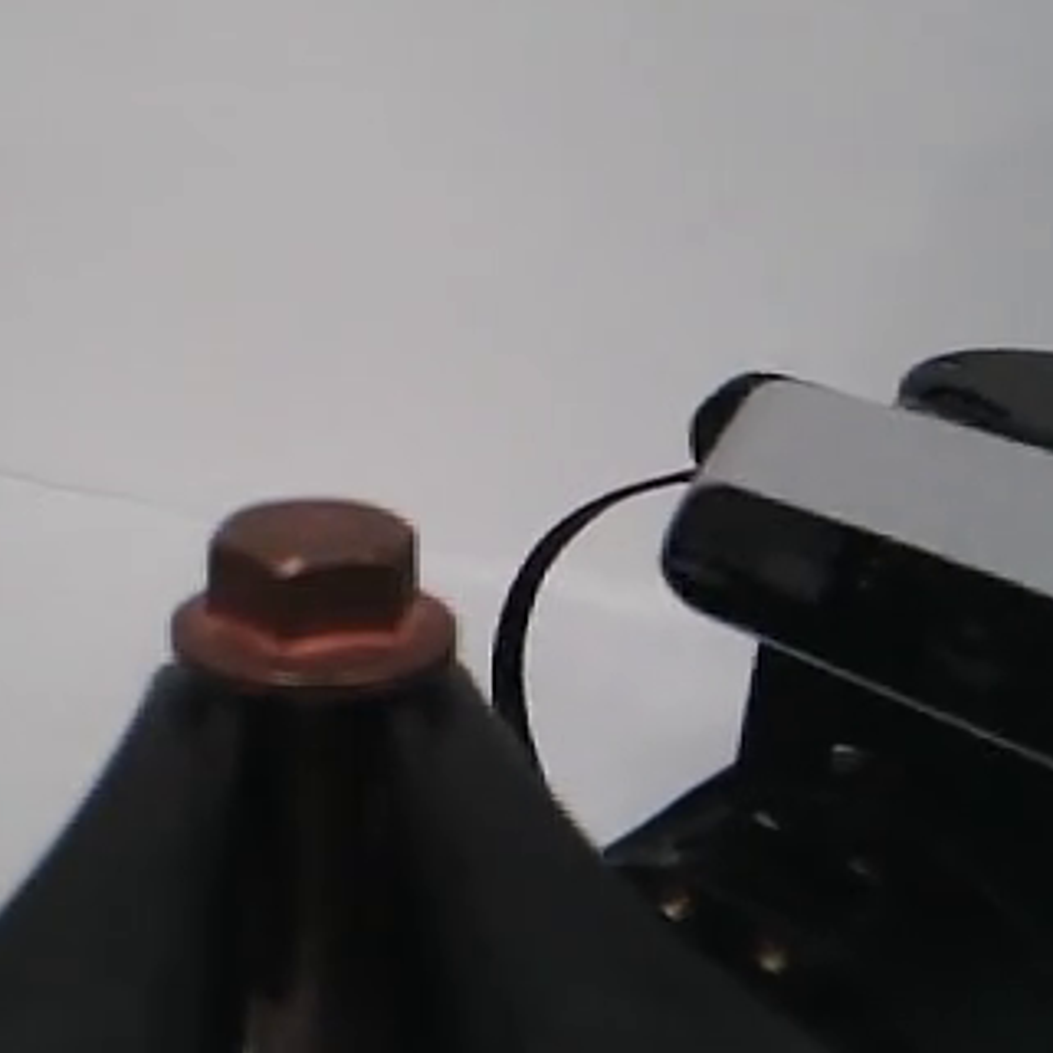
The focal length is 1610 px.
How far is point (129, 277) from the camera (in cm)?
74.9
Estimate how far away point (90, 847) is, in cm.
8.9
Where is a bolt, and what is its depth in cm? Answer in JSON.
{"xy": [313, 605], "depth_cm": 10.9}
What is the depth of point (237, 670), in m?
0.108
